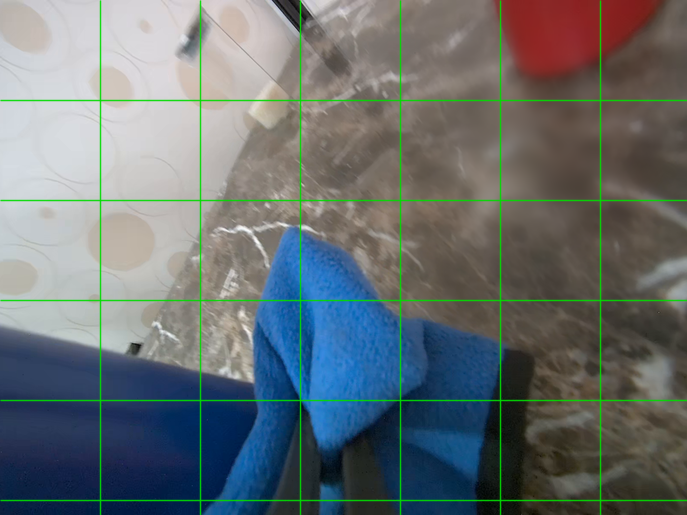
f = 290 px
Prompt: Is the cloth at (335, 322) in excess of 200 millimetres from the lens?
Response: no

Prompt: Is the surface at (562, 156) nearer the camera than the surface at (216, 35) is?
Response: yes

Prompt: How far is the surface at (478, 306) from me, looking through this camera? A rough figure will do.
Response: about 151 millimetres

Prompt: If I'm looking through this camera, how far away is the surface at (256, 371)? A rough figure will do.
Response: about 95 millimetres

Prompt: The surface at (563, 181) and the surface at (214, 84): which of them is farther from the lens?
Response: the surface at (214, 84)

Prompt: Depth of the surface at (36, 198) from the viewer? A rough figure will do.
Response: about 445 millimetres

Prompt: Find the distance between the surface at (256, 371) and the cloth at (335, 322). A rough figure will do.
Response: about 38 millimetres

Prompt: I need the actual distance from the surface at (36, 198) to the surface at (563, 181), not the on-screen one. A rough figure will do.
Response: about 678 millimetres

